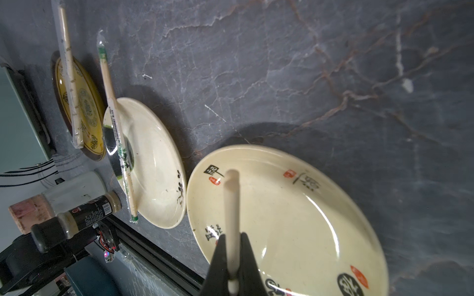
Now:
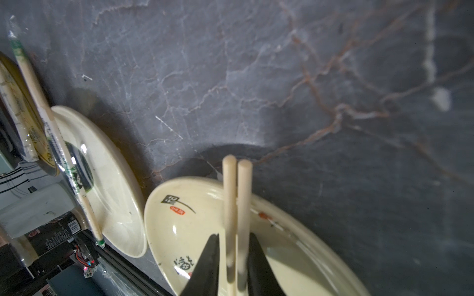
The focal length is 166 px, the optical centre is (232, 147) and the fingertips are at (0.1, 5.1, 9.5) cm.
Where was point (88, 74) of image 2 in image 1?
[149, 73]
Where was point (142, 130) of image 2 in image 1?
[190, 117]
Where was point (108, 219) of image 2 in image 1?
[144, 198]
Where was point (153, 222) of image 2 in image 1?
[193, 191]
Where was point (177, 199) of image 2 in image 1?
[217, 169]
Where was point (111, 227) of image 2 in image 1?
[146, 205]
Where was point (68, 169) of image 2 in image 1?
[121, 149]
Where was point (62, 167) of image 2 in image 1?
[112, 150]
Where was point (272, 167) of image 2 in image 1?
[297, 138]
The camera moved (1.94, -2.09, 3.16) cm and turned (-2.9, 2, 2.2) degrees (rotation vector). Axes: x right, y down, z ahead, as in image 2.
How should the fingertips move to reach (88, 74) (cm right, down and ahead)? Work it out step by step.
Match in image 1: (149, 73)
Lens distortion: small
Without the rotation = (149, 73) rotated by (2.9, -2, -2.2) degrees = (136, 65)
Parallax in x = 136 - 88 = 48 px
Pixels from centre = 136 - 232 = -96 px
Depth = (focal length * move right - pixels from centre * move ahead) / parallax = (166 * 1.94 - (-96) * 3.16) / 48 = (322.04 - (-303.36)) / 48 = 625.4 / 48 = 13.0 cm
Right of the camera: about -11.3 cm
Down from the camera: about -5.4 cm
Offset = (right, down, depth) - fingertips = (-11.3, -5.4, 13.0) - (0.1, 5.1, 9.5) = (-11.4, -10.5, 3.5) cm
Between the fingers? no
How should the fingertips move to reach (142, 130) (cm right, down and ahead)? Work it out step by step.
Match in image 1: (190, 117)
Lens distortion: small
Without the rotation = (190, 117) rotated by (2.9, -2, -2.2) degrees = (182, 110)
Parallax in x = 182 - 142 = 40 px
Pixels from centre = 182 - 232 = -50 px
Depth = (focal length * move right - pixels from centre * move ahead) / parallax = (166 * 1.94 - (-50) * 3.16) / 40 = (322.04 - (-158)) / 40 = 480.04 / 40 = 12.0 cm
Right of the camera = (x - centre x) * depth / focal length = (142 - 232) * 12.0 / 166 = -6.5 cm
Down from the camera = (y - centre y) * depth / focal length = (130 - 147) * 12.0 / 166 = -1.2 cm
Offset = (right, down, depth) - fingertips = (-6.5, -1.2, 12.0) - (0.1, 5.1, 9.5) = (-6.6, -6.3, 2.5) cm
Between the fingers? no
